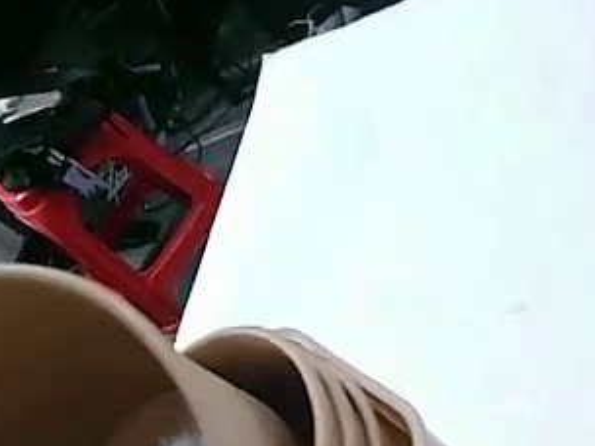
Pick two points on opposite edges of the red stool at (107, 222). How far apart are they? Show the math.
True size ≈ 29.6 cm
Endpoints: (78, 263), (161, 147)
Apparent size = √((161 - 78)² + (263 - 147)²) = 143 px
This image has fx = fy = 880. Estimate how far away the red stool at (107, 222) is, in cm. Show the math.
Depth = focal length × true size / apparent size = 880 × 29.6 / 143 = 182.2 cm
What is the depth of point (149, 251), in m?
2.128
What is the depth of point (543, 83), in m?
0.444
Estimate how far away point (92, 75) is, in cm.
171.3
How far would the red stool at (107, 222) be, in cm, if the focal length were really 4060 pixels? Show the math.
Depth = focal length × true size / apparent size = 4060 × 29.6 / 143 = 840.4 cm
